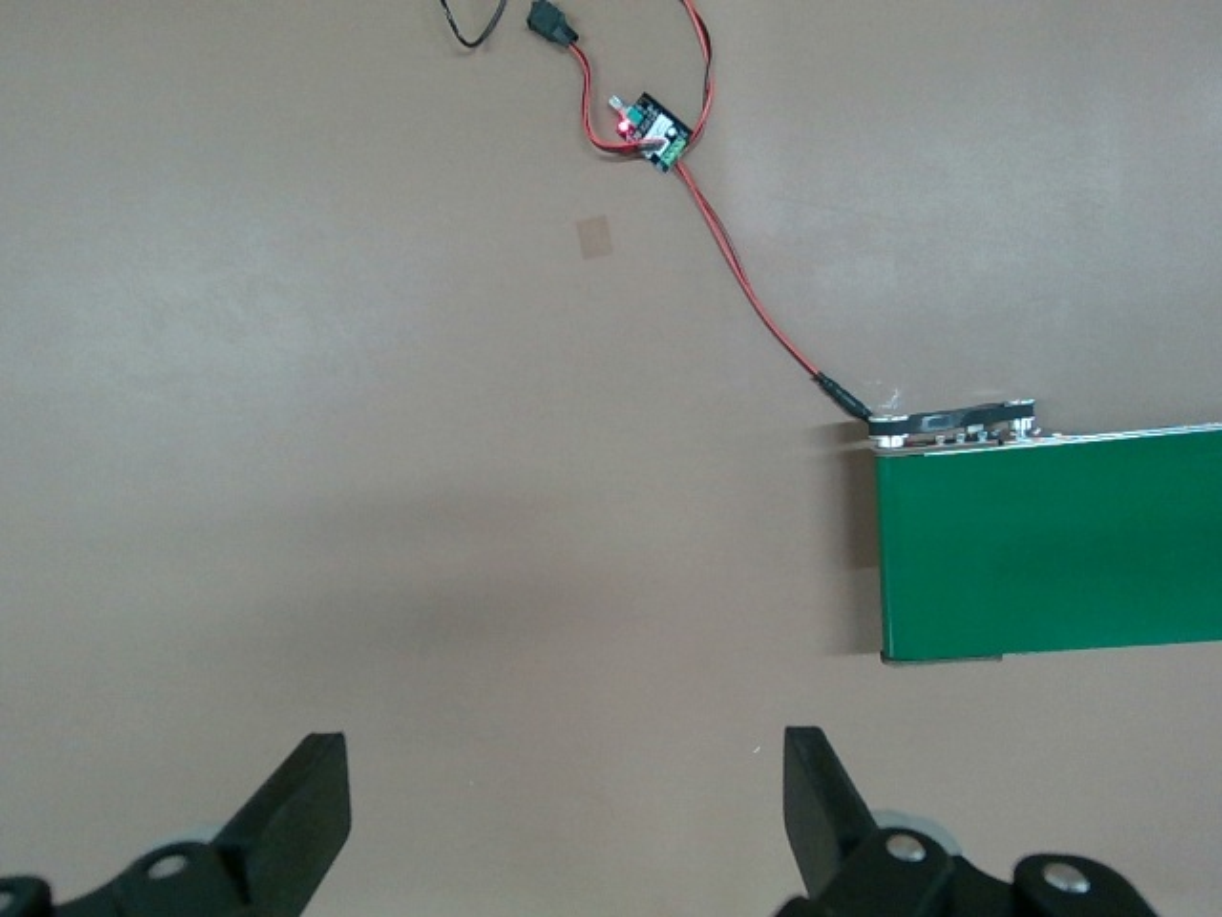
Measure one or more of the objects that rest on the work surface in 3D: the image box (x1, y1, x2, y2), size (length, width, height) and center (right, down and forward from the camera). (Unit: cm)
1. small circuit board: [869, 399, 1035, 449], [12.2, 2.8, 6.3], [24.3, -2.5, 53.4] cm

